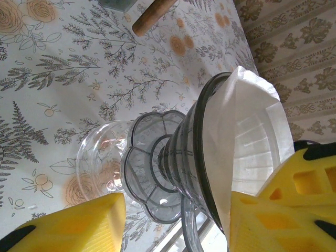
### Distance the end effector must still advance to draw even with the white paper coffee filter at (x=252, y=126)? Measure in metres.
0.075 m.

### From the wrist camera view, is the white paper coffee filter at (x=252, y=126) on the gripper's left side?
No.

